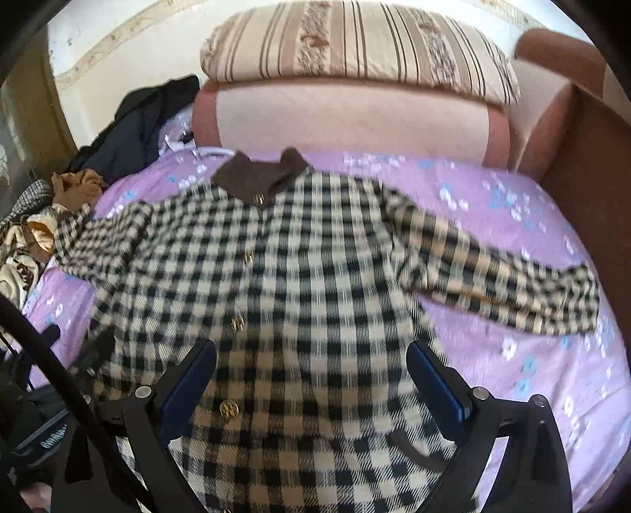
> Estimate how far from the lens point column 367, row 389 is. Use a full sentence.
Looking through the camera, point column 367, row 389 is about 178 mm away.
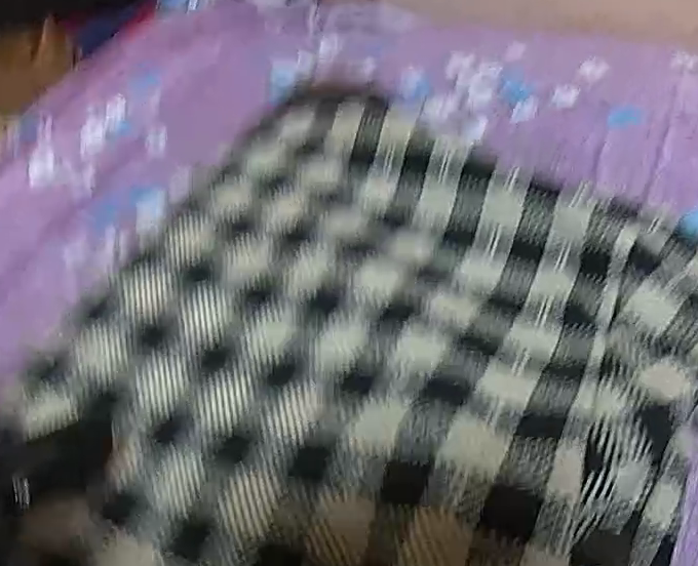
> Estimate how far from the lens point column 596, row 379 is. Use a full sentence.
Looking through the camera, point column 596, row 379 is about 158 mm away.
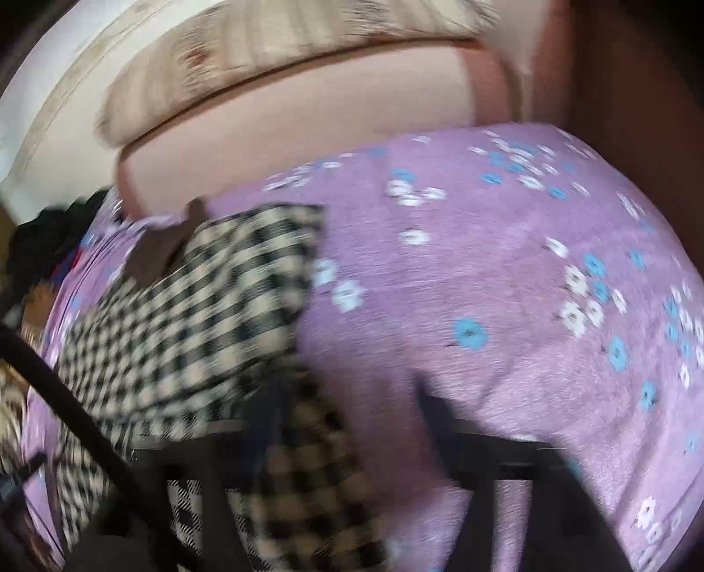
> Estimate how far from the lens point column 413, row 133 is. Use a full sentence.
Looking through the camera, point column 413, row 133 is about 332 mm away.
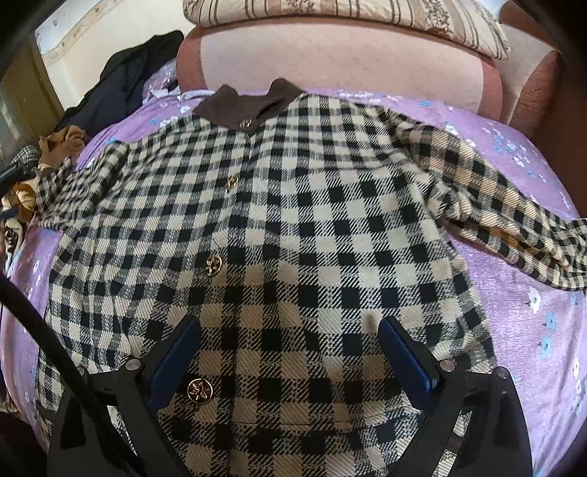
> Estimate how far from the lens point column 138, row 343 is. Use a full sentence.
Looking through the camera, point column 138, row 343 is about 111 mm away.
